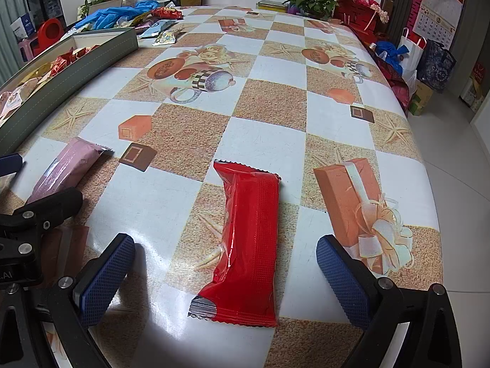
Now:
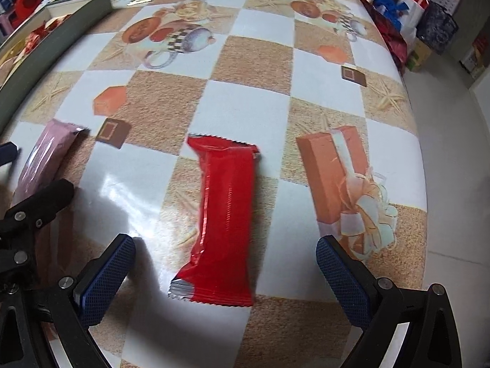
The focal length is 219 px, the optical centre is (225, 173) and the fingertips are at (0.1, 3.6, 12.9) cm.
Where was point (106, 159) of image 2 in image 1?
[128, 179]
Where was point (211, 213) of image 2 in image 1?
[237, 231]
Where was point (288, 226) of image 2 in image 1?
[310, 249]
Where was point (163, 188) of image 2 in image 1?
[187, 211]
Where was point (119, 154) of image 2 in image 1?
[143, 176]
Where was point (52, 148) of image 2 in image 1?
[74, 162]
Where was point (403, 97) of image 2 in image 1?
[408, 130]
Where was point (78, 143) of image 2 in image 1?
[101, 163]
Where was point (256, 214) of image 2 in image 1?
[279, 237]
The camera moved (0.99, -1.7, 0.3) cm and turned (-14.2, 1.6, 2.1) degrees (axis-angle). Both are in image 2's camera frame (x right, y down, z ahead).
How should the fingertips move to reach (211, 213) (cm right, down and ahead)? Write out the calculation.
Same point in image 1: (237, 231)
Lens distortion: small
With the camera's turn undone = (237, 231) rotated by (14.2, -1.6, -2.1) degrees = (232, 175)
Parallax in y = 175 − 213 = -38 px
Pixels from centre = 175 − 173 = 2 px
Depth = (focal length × move down − pixels from centre × move ahead) ÷ parallax = (219 × (-1.7) − 2 × 0.3) ÷ (-38) = (-372.3 − 0.6) ÷ (-38) = -372.9 ÷ (-38) = 9.8 cm
Right of the camera = (x − centre x) × depth ÷ focal length = (211 − 225) × 9.8 ÷ 219 = -0.6 cm
Down from the camera = (y − centre y) × depth ÷ focal length = (213 − 173) × 9.8 ÷ 219 = 1.8 cm
From the fingertips = (right, down, depth) − fingertips = (-0.6, 1.8, 9.8) − (0.1, 3.6, 12.9) = (-0.7, -1.8, -3.1) cm
Would closing now pinch that exact spot? no
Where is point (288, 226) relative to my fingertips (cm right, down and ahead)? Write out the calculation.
Same point in image 1: (310, 249)
Lens distortion: too large to triangulate
Depth ≈ 11.4 cm
Right of the camera ≈ 3.5 cm
Down from the camera ≈ 2.9 cm
From the fingertips = (right, down, depth) − fingertips = (3.5, 2.9, 11.4) − (0.1, 3.6, 12.9) = (3.4, -0.7, -1.5) cm
Would closing now pinch that exact spot? maybe
